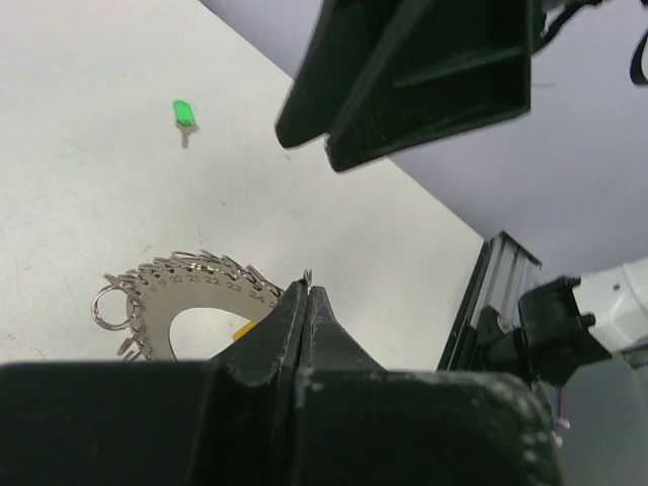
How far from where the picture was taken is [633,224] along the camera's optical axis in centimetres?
61.0

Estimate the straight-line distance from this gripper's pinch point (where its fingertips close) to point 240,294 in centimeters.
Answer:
3.5

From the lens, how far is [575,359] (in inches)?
15.54

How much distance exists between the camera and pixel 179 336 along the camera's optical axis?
344mm

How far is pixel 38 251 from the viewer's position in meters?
0.331

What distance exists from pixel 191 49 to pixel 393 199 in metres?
0.388

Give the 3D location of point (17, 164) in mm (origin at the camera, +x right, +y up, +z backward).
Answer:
(-284, 78, -368)

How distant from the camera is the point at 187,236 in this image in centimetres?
40.9

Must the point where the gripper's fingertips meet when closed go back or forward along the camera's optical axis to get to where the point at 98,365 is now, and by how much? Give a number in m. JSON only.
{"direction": "back", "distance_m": 0.115}

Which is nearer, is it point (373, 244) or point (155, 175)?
point (155, 175)

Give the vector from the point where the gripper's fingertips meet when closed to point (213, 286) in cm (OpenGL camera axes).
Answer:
(-4.2, 0.1, -2.2)

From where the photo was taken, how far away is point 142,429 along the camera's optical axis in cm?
3.1

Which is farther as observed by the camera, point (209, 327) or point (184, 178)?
point (184, 178)

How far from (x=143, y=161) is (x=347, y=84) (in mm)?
321

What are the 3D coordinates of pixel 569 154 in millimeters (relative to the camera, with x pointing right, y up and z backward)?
(378, 142, -602)

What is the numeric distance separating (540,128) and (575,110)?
4.9 centimetres

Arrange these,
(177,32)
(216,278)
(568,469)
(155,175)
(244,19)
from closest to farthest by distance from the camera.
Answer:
(216,278)
(155,175)
(568,469)
(177,32)
(244,19)

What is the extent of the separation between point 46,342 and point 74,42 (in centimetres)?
40.3

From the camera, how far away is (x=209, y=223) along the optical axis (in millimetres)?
431

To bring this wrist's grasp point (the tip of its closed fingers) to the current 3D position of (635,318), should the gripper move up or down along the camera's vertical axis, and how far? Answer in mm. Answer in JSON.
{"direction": "down", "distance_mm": 46}

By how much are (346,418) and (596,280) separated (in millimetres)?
442

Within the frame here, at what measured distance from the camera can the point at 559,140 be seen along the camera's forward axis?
59.8cm

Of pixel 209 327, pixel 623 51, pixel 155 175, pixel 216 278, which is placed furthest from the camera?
pixel 623 51

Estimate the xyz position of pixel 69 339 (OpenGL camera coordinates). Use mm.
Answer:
(-195, -71, -304)

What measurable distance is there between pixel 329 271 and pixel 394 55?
0.347 meters

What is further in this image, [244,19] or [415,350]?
[244,19]

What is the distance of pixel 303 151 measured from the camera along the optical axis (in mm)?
587
